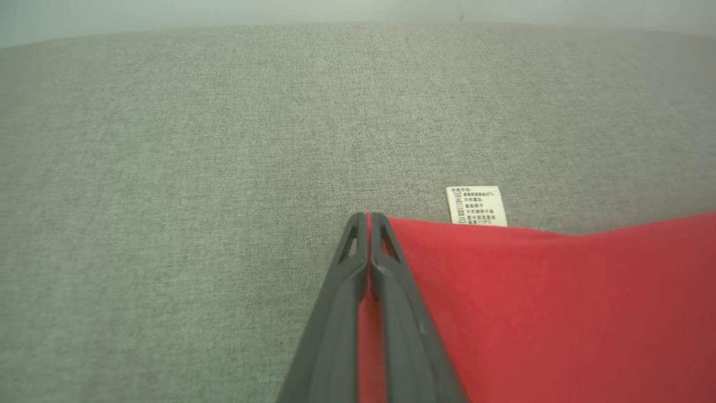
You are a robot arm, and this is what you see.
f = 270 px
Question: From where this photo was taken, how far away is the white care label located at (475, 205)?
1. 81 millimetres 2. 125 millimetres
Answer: 2

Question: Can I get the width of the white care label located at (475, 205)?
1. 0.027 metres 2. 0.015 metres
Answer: 1

